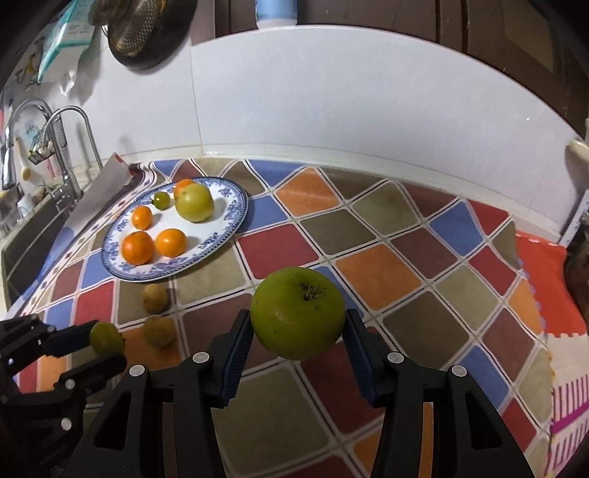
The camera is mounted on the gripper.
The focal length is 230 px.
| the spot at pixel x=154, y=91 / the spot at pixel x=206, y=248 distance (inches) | 13 |
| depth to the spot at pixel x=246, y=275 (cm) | 21 |
